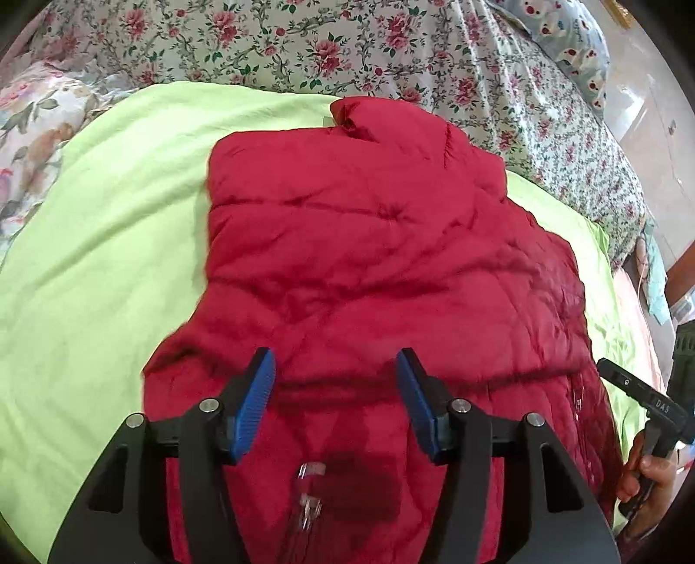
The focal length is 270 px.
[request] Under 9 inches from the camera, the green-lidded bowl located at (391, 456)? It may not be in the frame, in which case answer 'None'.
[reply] None
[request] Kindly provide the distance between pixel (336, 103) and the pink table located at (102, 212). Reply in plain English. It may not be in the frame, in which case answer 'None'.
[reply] None
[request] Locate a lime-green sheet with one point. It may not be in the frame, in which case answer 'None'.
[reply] (109, 226)
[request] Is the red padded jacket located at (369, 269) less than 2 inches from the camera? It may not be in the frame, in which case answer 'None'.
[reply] no
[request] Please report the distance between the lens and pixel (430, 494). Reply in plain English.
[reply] Pixel (430, 494) lies at roughly 4.8 inches from the camera.
